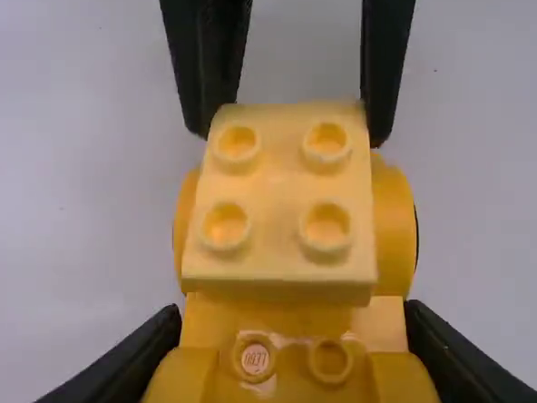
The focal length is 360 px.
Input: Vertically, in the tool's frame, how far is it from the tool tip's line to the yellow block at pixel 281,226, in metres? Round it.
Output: Looking through the wrist camera, the vertical separation between the gripper's forward line and the yellow block at pixel 281,226 is 0.04m up.
